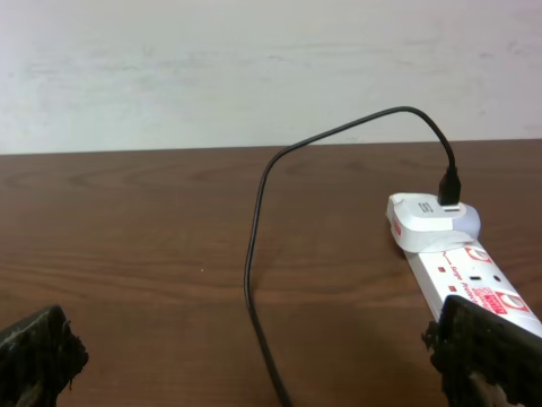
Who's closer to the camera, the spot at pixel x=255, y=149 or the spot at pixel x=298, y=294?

spot at pixel x=298, y=294

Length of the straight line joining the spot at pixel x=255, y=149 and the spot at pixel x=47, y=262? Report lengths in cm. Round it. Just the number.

34

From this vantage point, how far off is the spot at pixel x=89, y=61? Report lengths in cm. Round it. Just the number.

55

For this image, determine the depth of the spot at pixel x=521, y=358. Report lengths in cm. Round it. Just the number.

7

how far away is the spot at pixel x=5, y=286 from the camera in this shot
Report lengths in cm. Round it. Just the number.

34

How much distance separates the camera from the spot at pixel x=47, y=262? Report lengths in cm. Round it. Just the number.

37

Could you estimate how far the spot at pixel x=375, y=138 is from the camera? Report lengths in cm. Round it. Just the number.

61

